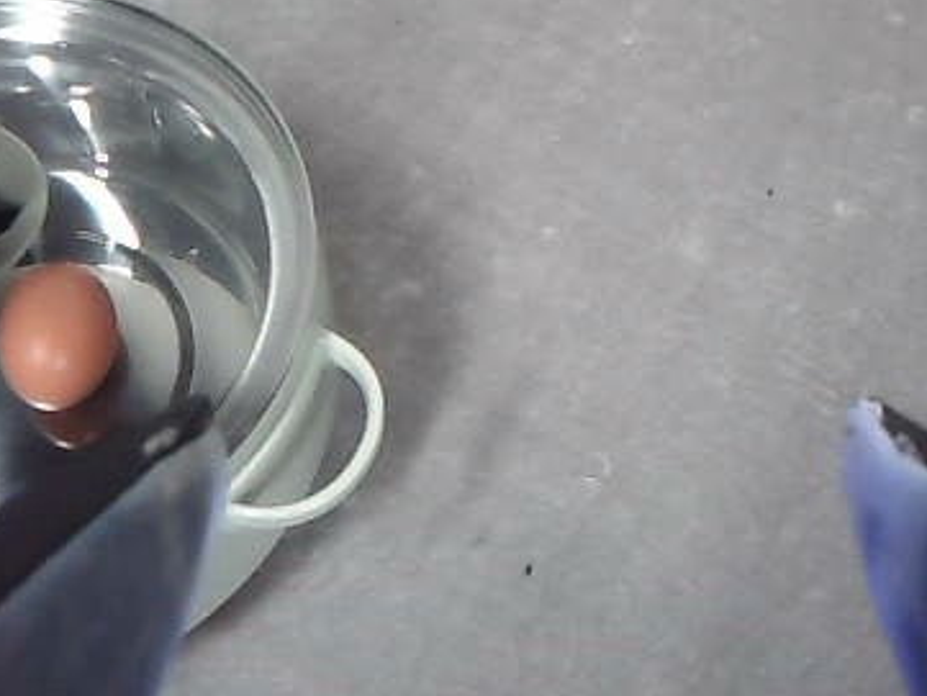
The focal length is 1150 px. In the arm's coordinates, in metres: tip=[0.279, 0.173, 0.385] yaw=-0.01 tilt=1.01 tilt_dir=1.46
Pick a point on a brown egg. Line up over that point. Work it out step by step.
Brown egg: pixel (60, 332)
Spot straight below the gripper: below the image
Offset right in the image ≈ -0.134 m
Offset up in the image ≈ 0.156 m
Image right, in the arm's axes = (cos(yaw), sin(yaw)) = (cos(-0.01), sin(-0.01)) = (1.000, -0.010)
Image up, in the arm's axes = (-sin(yaw), cos(yaw)) = (0.010, 1.000)
Move = offset right × image right + offset up × image up = -0.134 × (1.000, -0.010) + 0.156 × (0.010, 1.000) = (-0.132, 0.157) m
New position = tip + move = (0.279, 0.173) + (-0.132, 0.157) = (0.147, 0.330) m
Length of the move = √((-0.132)² + 0.157²) = 0.205 m
Already lined up (within 0.02 m)? 0.205 ≥ 0.02, so no
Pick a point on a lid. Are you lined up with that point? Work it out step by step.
Lid: pixel (183, 155)
Spot straight below the gripper: below the image
Offset right in the image ≈ -0.101 m
Offset up in the image ≈ 0.232 m
Image right, in the arm's axes = (cos(yaw), sin(yaw)) = (cos(-0.01), sin(-0.01)) = (1.000, -0.010)
Image up, in the arm's axes = (-sin(yaw), cos(yaw)) = (0.010, 1.000)
Move = offset right × image right + offset up × image up = -0.101 × (1.000, -0.010) + 0.232 × (0.010, 1.000) = (-0.099, 0.233) m
New position = tip + move = (0.279, 0.173) + (-0.099, 0.233) = (0.180, 0.406) m
Length of the move = √((-0.099)² + 0.233²) = 0.253 m
Lined up (within 0.02 m)? 0.253 ≥ 0.02, so no
